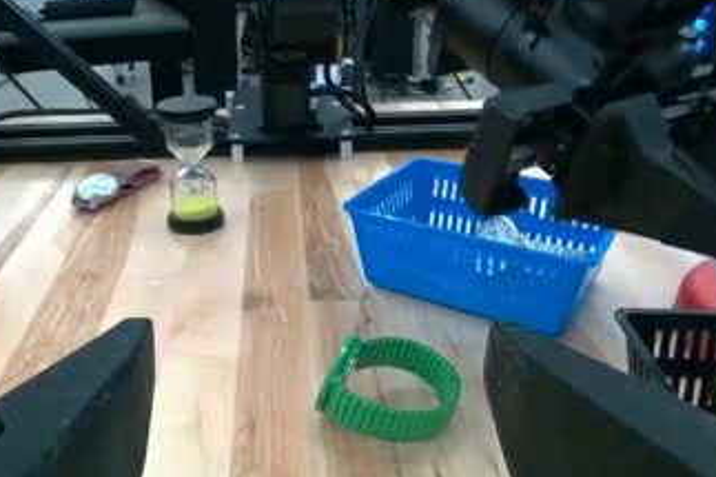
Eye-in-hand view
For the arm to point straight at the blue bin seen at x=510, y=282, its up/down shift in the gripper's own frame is 12 cm down.
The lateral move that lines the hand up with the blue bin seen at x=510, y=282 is 14 cm right.
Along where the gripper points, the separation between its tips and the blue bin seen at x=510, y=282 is 28 cm.
